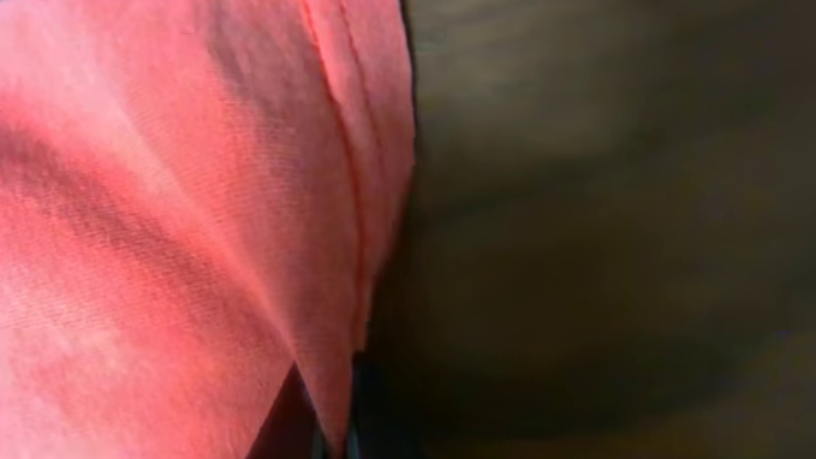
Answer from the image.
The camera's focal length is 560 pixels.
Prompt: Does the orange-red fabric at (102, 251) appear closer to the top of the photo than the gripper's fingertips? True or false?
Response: True.

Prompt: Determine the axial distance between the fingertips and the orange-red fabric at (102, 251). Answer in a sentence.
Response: Only counting the approach direction, the orange-red fabric at (102, 251) is forward of the fingertip plane by 2.2 centimeters.

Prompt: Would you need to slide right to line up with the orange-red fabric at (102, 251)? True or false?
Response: False

